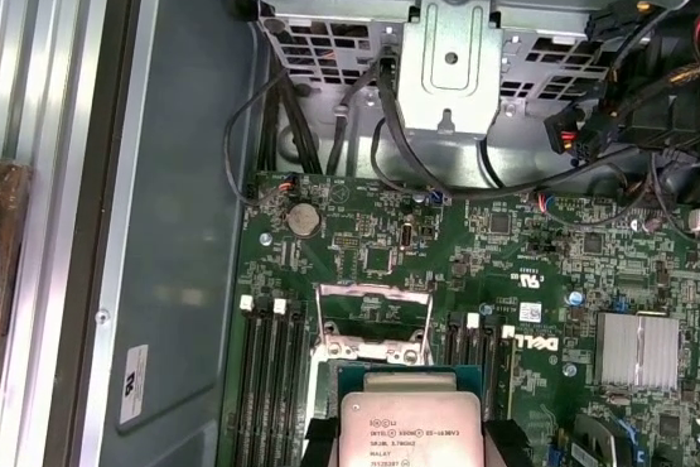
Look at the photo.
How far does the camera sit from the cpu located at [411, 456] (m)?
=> 0.147 m.
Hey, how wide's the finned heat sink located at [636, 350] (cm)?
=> 4.7 cm.
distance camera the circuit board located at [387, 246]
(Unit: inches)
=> 12.4 in.
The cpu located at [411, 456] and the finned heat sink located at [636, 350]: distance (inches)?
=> 8.1 in.
